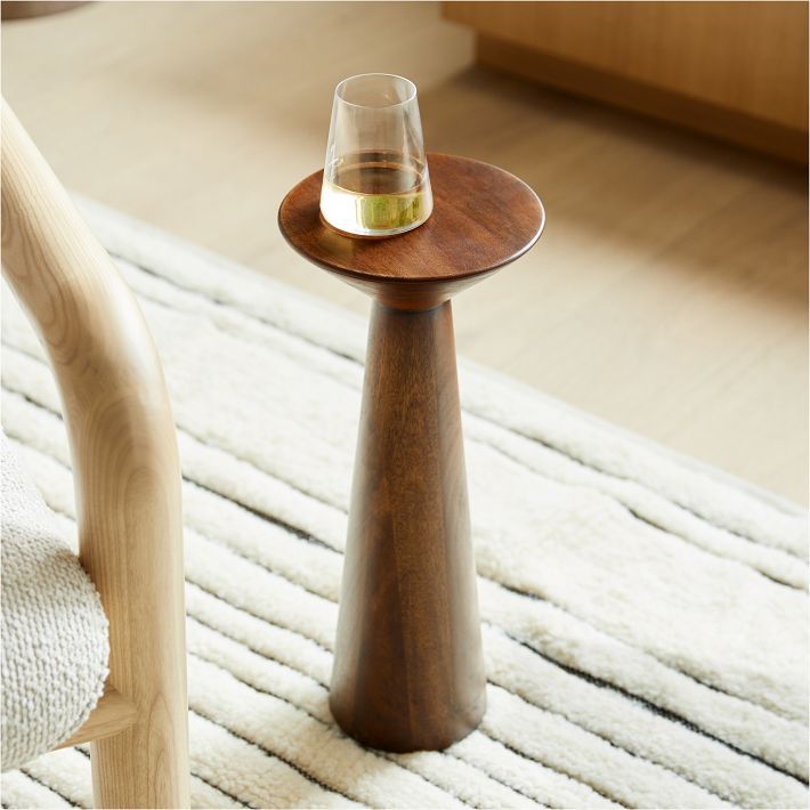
how long is the glass rim located at (383, 106) actually, not in the image
(Unit: metres) Number only.
0.06
how long is the round wooden tabletop located at (436, 245) actually, not in the image
(Unit: metres) Number only.
0.20
how long is the stemless wine glass located at (375, 159) actually, not in the image
(Unit: metres) Number only.
0.13
Looking at the picture, what's the actual width of the stemless wine glass located at (375, 159)? (Unit: metres) Number only.
0.08
